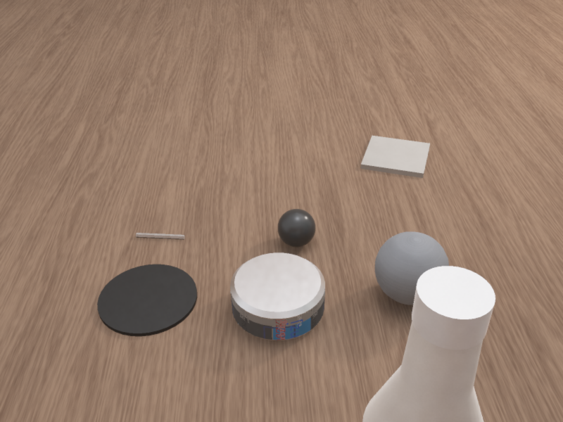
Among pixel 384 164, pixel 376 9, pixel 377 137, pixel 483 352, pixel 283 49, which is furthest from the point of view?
pixel 376 9

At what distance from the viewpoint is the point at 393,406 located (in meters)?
0.27

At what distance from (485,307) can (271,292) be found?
0.30 metres

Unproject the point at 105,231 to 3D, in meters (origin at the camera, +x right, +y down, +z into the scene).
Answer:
(-0.192, 0.022, 0.644)

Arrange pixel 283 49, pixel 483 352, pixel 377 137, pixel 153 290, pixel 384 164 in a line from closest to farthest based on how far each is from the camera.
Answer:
pixel 483 352 < pixel 153 290 < pixel 384 164 < pixel 377 137 < pixel 283 49

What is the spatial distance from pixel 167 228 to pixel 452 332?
463 mm

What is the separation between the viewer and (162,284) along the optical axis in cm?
56.8

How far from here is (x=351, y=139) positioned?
802 millimetres

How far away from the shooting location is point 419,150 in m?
0.76

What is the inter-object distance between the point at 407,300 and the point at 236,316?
15.1 centimetres

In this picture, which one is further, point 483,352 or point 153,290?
point 153,290

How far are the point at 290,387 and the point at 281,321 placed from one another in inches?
2.12

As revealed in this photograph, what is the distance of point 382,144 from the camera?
77.7 cm

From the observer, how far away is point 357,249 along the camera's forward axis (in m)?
0.61

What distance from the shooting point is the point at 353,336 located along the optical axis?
0.52 meters

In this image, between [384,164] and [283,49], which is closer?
[384,164]

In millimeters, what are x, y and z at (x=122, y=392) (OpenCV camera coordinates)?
(-127, 145, 472)

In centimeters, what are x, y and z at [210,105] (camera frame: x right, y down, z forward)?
(-10.7, -16.1, 89.3)

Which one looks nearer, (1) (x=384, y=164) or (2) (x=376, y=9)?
(1) (x=384, y=164)

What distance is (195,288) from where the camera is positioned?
56.2 centimetres

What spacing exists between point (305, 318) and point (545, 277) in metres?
0.25

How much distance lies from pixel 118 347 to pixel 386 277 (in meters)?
0.24

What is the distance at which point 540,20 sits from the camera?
3.914 ft
